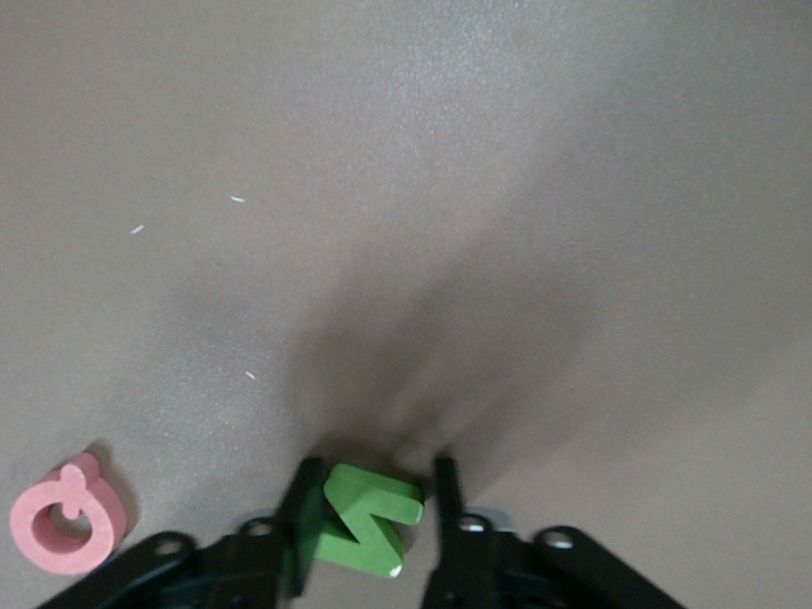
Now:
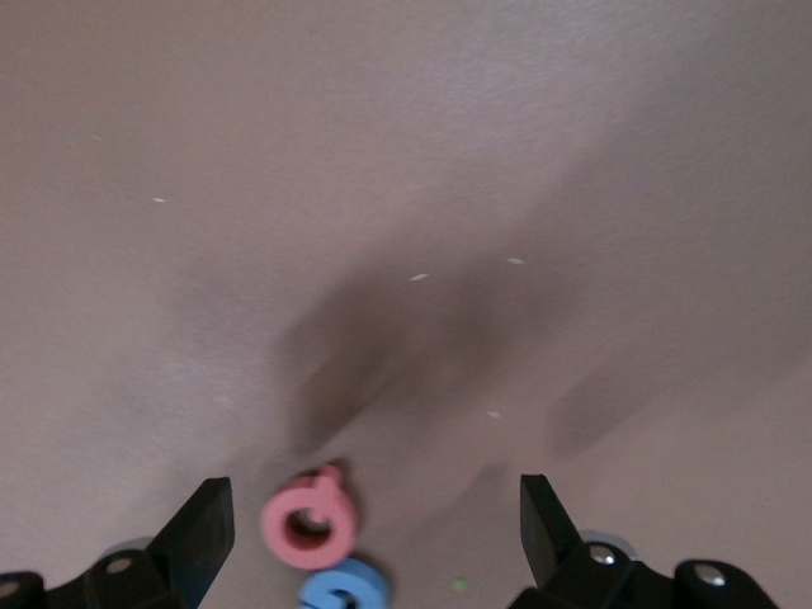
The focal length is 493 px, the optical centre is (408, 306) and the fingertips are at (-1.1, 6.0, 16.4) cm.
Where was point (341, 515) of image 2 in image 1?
[96, 508]
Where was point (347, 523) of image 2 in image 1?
[106, 517]
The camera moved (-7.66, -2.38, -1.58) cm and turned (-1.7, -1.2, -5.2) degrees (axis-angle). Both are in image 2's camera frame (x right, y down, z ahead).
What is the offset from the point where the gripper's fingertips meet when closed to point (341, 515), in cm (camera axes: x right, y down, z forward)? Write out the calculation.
Same point in image 1: (96, 508)
Lens distortion: small
Without the rotation = (96, 508) rotated by (1.7, 1.2, 5.2) degrees = (98, 461)
Parallax in x = 98 - 341 = -243 px
Pixels from centre = 98 - 408 = -310 px
Depth = (focal length * move right - pixels from centre * move ahead) / parallax = (493 * (-7.66) - (-310) * (-1.58)) / (-243) = (-3776.38 - 489.8) / (-243) = -4266.18 / (-243) = 17.6 cm
Right of the camera = (x - centre x) * depth / focal length = (341 - 408) * 17.6 / 493 = -2.4 cm
Down from the camera = (y - centre y) * depth / focal length = (515 - 306) * 17.6 / 493 = 7.5 cm
From the fingertips = (right, down, depth) - fingertips = (-2.4, 7.5, 17.6) - (-1.1, 6.0, 16.4) = (-1.3, 1.5, 1.2) cm
If I closed now, would that point be between the fingertips? maybe
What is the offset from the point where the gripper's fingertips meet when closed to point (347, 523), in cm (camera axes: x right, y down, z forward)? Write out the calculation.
Same point in image 1: (106, 517)
Lens distortion: small
Without the rotation = (106, 517) rotated by (1.7, 1.2, 5.2) degrees = (107, 470)
Parallax in x = 107 - 347 = -240 px
Pixels from centre = 107 - 408 = -301 px
Depth = (focal length * move right - pixels from centre * move ahead) / parallax = (493 * (-7.66) - (-301) * (-1.58)) / (-240) = (-3776.38 - 475.58) / (-240) = -4251.96 / (-240) = 17.7 cm
Right of the camera = (x - centre x) * depth / focal length = (347 - 408) * 17.7 / 493 = -2.2 cm
Down from the camera = (y - centre y) * depth / focal length = (523 - 306) * 17.7 / 493 = 7.8 cm
From the fingertips = (right, down, depth) - fingertips = (-2.2, 7.8, 17.7) - (-1.1, 6.0, 16.4) = (-1.1, 1.8, 1.3) cm
If I closed now, would that point be between the fingertips? no
